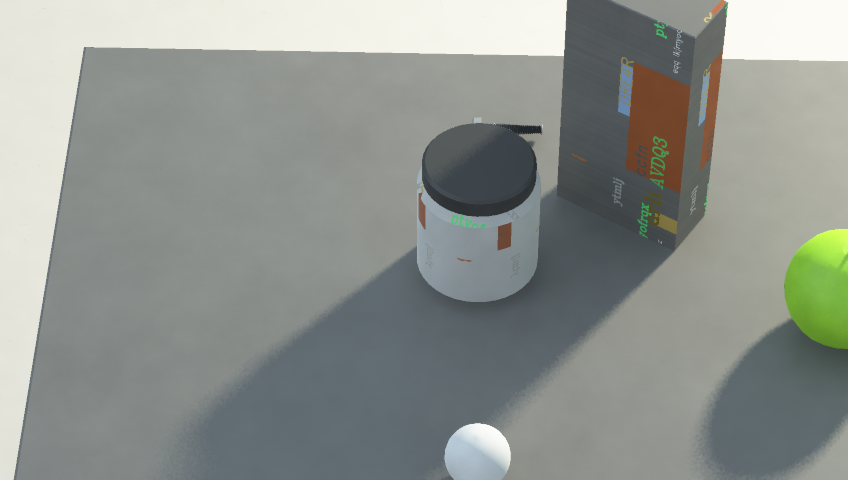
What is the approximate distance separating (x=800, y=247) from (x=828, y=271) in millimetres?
41

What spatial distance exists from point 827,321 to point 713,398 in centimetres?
8.5

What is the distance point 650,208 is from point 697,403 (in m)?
0.146

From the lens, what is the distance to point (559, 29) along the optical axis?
9.597 ft

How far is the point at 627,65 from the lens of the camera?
172.7 centimetres

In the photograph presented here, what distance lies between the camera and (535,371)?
174.2cm

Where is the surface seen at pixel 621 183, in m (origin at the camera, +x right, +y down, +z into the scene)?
(0.128, -0.037, 1.802)

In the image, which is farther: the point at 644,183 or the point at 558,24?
the point at 558,24

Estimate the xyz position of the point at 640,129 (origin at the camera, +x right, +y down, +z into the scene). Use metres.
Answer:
(0.137, -0.070, 1.758)

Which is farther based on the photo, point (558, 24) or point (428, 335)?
point (558, 24)

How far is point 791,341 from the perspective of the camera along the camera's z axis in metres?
1.760

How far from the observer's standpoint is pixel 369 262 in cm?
180.7

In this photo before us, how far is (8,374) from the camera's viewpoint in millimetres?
2593

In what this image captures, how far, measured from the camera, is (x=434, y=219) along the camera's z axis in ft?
5.697

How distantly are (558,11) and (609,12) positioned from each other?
4.077 ft

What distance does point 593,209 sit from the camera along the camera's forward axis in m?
1.835

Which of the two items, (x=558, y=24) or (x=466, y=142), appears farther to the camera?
(x=558, y=24)
